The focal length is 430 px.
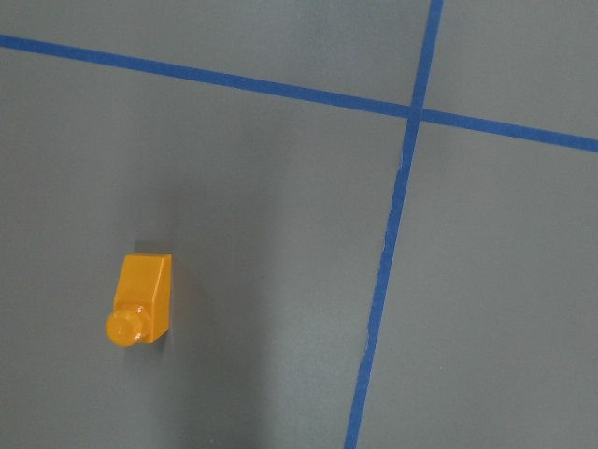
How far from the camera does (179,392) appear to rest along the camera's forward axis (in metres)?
0.362

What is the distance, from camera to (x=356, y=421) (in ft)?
1.186

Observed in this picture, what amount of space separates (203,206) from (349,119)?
0.139 metres

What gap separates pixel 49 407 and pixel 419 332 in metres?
0.316

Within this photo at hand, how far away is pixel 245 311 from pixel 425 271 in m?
0.152

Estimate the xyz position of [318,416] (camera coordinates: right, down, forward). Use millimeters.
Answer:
(15, 162, 361)

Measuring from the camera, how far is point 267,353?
0.360m

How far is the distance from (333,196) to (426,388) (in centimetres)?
17.7

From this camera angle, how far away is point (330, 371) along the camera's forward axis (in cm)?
36.0

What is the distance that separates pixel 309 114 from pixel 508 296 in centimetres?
22.1

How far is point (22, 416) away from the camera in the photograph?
1.193 ft

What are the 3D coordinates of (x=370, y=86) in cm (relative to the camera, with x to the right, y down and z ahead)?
(5.7, -11.0, 34.9)

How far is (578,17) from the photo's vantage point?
345 mm

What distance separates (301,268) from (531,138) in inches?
8.42

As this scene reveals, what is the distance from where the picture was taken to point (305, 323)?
0.358 m

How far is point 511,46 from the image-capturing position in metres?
0.346

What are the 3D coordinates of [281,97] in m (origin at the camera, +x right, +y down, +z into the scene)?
(-0.015, -0.102, 0.350)

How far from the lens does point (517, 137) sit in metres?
0.349
